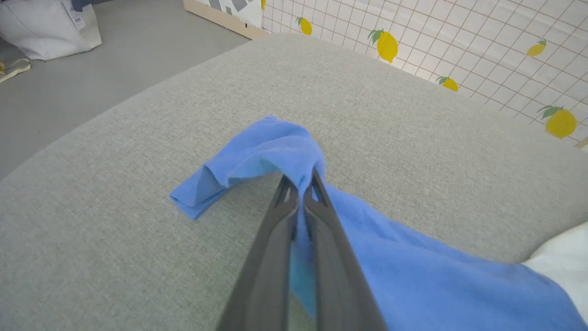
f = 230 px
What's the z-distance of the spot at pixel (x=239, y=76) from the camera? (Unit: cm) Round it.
around 30 cm
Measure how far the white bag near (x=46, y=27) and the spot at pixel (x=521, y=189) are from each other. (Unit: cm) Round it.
around 135 cm
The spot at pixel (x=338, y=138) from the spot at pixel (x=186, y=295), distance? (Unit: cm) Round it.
around 18 cm
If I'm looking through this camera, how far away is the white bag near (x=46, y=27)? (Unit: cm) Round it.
around 75 cm
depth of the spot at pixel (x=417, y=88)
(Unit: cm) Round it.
around 32 cm
